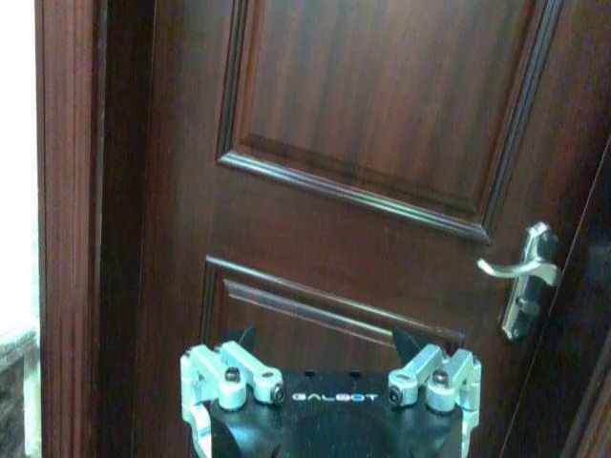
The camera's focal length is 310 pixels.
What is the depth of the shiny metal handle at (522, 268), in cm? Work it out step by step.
Real span: about 11.4 cm
Opposite edges: (477, 261), (560, 275)
Span in pixels = sqrt((560 - 477)^2 + (275 - 261)^2) = 84 px
Depth = focal length * real span / span in pixels = 310 * 11.4 / 84 = 42.1 cm
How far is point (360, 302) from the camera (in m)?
0.511
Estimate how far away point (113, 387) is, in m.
0.504
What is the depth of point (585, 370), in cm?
41.5
